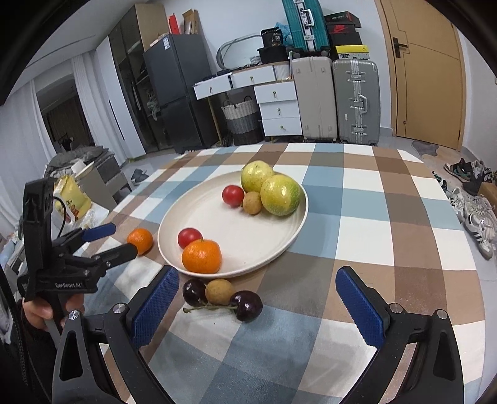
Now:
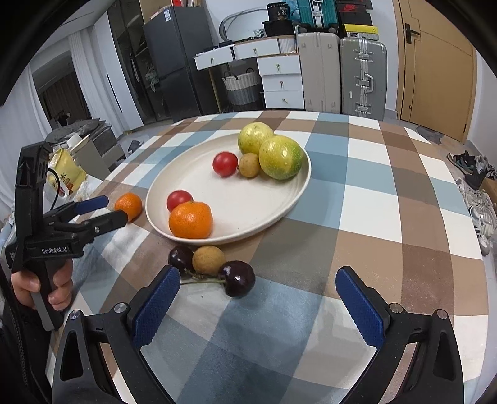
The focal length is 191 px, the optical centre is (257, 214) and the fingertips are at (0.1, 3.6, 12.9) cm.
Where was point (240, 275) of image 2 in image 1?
[249, 302]
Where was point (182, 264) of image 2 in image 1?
[196, 295]
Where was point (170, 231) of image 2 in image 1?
[183, 267]
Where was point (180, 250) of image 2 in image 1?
[193, 283]
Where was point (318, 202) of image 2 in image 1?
[316, 234]
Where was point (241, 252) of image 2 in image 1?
[248, 283]
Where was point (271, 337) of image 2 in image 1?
[277, 355]
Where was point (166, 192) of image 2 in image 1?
[176, 228]
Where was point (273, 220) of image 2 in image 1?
[276, 255]
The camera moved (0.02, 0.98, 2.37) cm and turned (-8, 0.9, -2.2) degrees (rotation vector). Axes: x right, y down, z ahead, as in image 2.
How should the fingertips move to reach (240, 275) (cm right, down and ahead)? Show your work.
Match in image 1: (249, 302)
Lens distortion: small
With the camera's turn undone = (249, 302) rotated by (8, -0.9, 2.2) degrees = (244, 271)
Disparity in x = 244 - 240 = 4 px, too small to triangulate
Depth by eye ~ 14.2 cm
Right of the camera ~ -1.3 cm
Down from the camera ~ 4.7 cm
Offset = (right, down, depth) - fingertips = (-1.3, 4.7, 14.2) - (0.1, 3.6, 12.9) = (-1.4, 1.1, 1.3) cm
Between the fingers? maybe
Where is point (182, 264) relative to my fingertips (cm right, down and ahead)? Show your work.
Match in image 1: (196, 295)
Lens distortion: too large to triangulate
Depth by eye ~ 15.7 cm
Right of the camera ~ -6.7 cm
Down from the camera ~ 4.4 cm
Offset = (right, down, depth) - fingertips = (-6.7, 4.4, 15.7) - (0.1, 3.6, 12.9) = (-6.8, 0.8, 2.8) cm
Between the fingers? no
